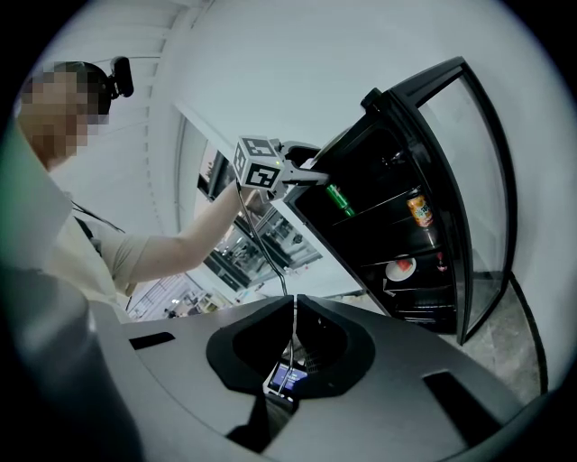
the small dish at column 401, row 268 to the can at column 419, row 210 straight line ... 12 inches
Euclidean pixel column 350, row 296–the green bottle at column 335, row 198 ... 40 inches
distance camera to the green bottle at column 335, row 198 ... 18 inches
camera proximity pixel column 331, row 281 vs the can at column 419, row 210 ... the can at column 419, row 210
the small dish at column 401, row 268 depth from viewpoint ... 19 inches
